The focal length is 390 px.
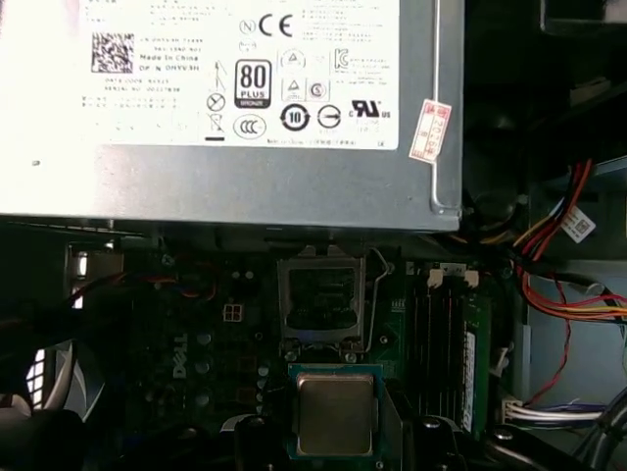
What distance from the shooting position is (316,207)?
3.68 inches

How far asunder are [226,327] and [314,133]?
0.546ft

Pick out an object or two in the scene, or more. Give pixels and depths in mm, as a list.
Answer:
- power supply (226,187): 93 mm

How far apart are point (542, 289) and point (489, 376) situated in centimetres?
5.8

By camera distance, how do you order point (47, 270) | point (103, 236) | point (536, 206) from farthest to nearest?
point (536, 206)
point (103, 236)
point (47, 270)

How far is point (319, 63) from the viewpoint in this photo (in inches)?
3.70

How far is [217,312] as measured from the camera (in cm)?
23.1

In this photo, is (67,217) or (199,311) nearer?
(67,217)

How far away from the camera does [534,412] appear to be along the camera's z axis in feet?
0.656

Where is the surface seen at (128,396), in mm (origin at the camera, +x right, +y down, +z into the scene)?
(-109, 92, 227)

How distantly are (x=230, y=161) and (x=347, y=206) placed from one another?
30 millimetres

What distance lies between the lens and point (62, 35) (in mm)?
92

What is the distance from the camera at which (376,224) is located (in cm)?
9.4

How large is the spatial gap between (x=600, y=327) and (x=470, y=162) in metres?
0.129

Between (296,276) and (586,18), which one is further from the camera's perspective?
(296,276)

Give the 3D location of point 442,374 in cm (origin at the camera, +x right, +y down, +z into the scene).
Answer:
(7.6, 7.9, 22.8)

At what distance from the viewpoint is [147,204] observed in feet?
0.303

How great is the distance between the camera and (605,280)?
0.209 metres
